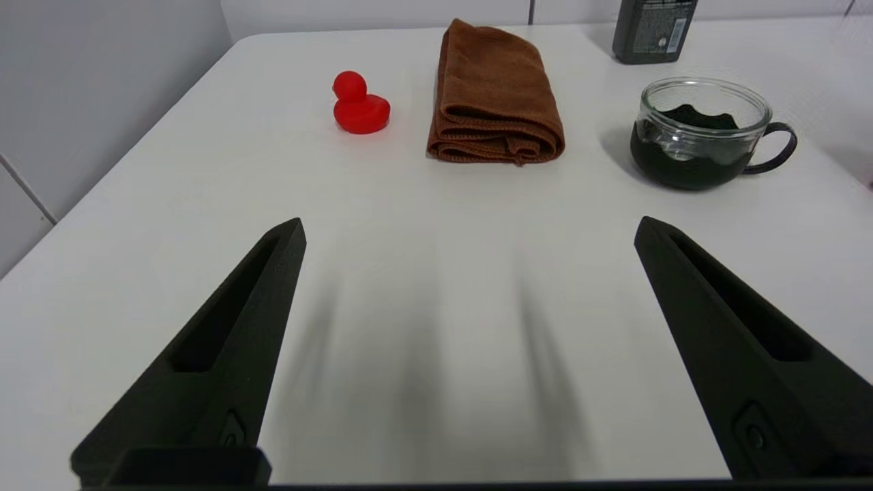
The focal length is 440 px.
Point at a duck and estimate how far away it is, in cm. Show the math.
Position in the image: (361, 104)
Opposite edges: (333, 84), (380, 130)
Size in pixels = √((380 - 333)² + (130 - 84)²) = 66 px
Real size ≈ 5.1 cm
Depth = focal length × real size / size in pixels = 440 × 5.1 / 66 = 34.0 cm
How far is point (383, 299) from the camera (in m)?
0.234
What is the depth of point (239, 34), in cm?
58.0
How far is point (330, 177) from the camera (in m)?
0.320
